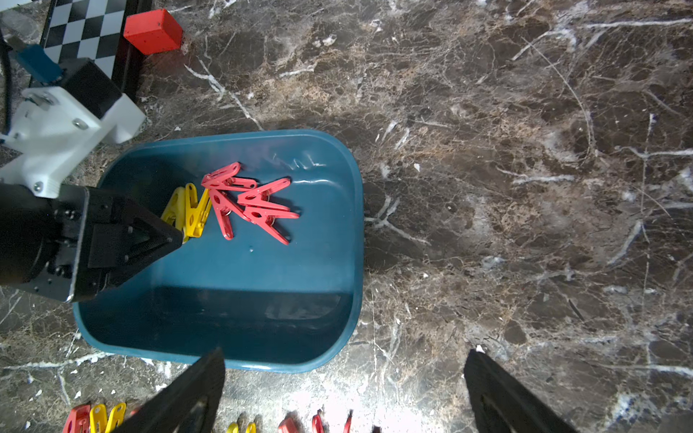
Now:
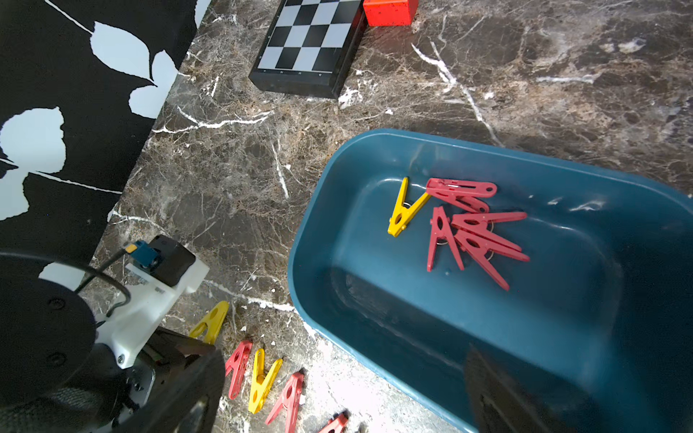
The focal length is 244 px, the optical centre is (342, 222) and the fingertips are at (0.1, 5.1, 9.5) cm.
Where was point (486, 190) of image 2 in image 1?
[233, 169]
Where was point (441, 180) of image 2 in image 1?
[209, 174]
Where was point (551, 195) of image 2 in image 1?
[289, 159]
